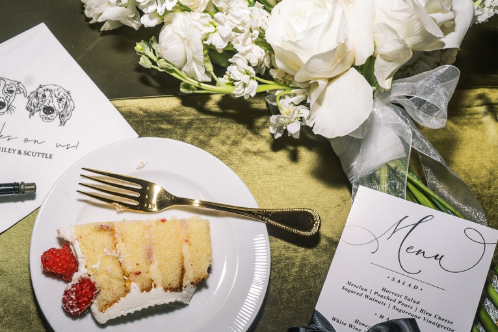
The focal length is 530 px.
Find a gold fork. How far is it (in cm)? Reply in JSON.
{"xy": [163, 201], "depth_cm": 39.1}
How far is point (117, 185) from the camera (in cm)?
38.4
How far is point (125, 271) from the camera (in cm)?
37.5
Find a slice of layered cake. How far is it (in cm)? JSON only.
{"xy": [135, 264], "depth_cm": 37.5}
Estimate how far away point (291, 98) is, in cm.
35.9
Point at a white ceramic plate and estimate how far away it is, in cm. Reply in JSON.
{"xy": [172, 322], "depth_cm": 38.1}
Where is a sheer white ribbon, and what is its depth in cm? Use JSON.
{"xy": [396, 150], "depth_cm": 37.8}
